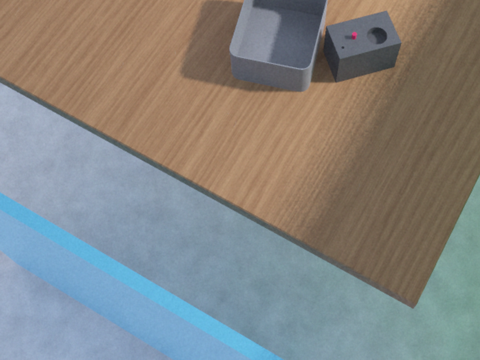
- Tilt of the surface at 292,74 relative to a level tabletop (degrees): 90 degrees
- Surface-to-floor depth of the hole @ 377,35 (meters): 0.015 m
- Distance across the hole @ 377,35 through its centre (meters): 0.033 m
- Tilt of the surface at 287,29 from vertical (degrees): 90 degrees
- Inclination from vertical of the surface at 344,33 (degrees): 90 degrees
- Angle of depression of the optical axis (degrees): 67 degrees
